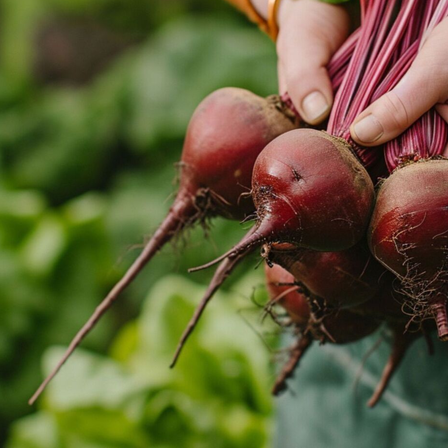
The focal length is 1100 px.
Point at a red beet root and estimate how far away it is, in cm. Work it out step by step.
Pixel: (207, 175)
Edges: (31, 401), (269, 96)
Span in the image = √((269 − 31)² + (401 − 96)²) = 387 px
Physical span ≈ 21.0 cm
Distance = focal length × physical span / span in the image = 1100 × 21.0 / 387 = 59.7 cm
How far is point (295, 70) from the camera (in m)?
0.586
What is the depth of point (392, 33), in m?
0.586
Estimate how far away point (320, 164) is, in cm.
52.8
